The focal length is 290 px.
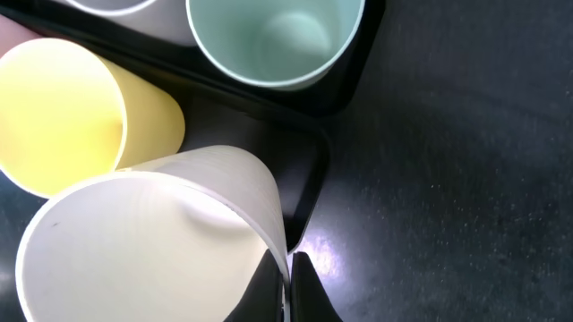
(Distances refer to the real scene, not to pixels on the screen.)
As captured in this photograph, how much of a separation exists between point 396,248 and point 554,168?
12.0 centimetres

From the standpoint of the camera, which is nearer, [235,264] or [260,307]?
[260,307]

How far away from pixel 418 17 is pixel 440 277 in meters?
0.185

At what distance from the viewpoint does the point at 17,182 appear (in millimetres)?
137

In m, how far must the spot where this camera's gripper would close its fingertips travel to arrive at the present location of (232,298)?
0.043

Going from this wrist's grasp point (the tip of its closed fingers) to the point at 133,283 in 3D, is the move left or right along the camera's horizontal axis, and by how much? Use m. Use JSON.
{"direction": "left", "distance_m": 0.059}

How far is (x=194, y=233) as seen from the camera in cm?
14.8

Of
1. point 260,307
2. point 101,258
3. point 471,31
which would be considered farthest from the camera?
point 471,31

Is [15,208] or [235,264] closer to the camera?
[235,264]

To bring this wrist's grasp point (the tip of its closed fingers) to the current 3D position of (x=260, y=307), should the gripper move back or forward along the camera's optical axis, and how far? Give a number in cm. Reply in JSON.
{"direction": "back", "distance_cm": 3.3}

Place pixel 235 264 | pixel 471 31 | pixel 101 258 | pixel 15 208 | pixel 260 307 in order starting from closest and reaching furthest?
pixel 260 307
pixel 101 258
pixel 235 264
pixel 471 31
pixel 15 208

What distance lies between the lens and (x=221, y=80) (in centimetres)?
21.6

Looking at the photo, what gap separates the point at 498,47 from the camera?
195 mm

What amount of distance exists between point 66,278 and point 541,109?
0.896ft

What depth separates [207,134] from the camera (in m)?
0.221

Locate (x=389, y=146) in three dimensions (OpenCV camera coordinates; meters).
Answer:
(0.074, -0.013, 0.208)

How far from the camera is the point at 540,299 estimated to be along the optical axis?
207 millimetres

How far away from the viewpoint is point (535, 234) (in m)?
0.204

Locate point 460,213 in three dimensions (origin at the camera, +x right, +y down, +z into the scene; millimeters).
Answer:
(126, 35, 209)

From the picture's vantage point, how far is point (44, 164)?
5.95 inches

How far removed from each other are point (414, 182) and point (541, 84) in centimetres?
10.4

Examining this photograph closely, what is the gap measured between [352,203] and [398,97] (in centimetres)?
8.2

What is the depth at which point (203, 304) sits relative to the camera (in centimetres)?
12.2

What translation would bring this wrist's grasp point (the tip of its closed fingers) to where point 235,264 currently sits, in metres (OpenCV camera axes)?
(-0.025, 0.014, 0.045)

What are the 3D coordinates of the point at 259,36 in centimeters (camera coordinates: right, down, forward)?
(-1.8, -8.9, 20.3)

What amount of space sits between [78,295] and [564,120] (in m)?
0.283

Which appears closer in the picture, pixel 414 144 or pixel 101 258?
pixel 101 258
